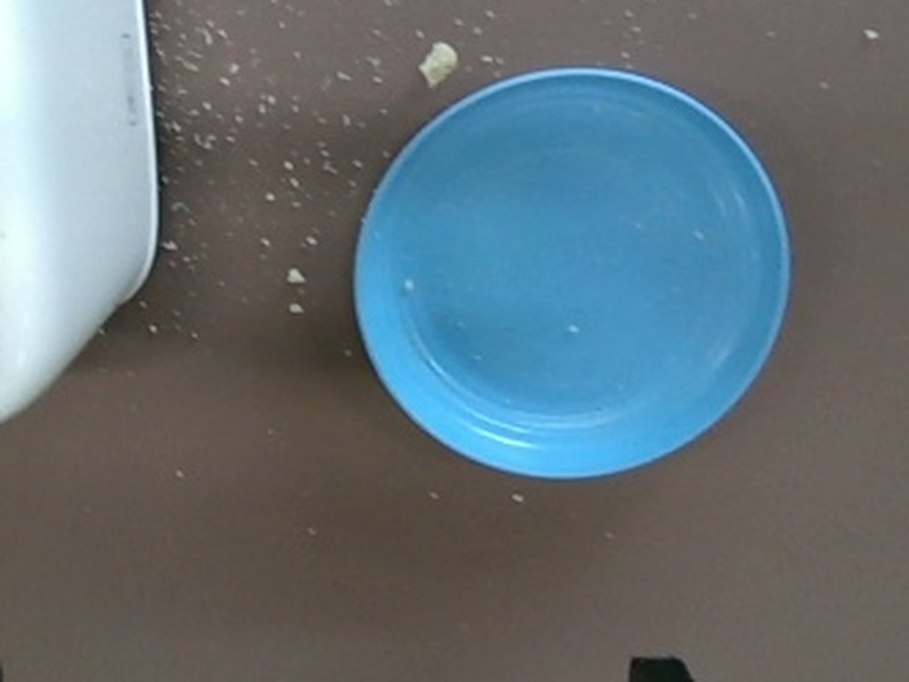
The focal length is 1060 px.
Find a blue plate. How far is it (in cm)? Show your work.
Location: (576, 256)
Edges: (357, 272), (787, 272)
Apparent span = 787 - 357 = 430 px
Real span ≈ 19.7 cm
Depth = focal length · real span / apparent span = 1060 · 19.7 / 430 = 48.6 cm
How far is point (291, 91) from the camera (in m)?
0.487
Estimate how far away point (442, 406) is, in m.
0.519
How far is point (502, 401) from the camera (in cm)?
52.7
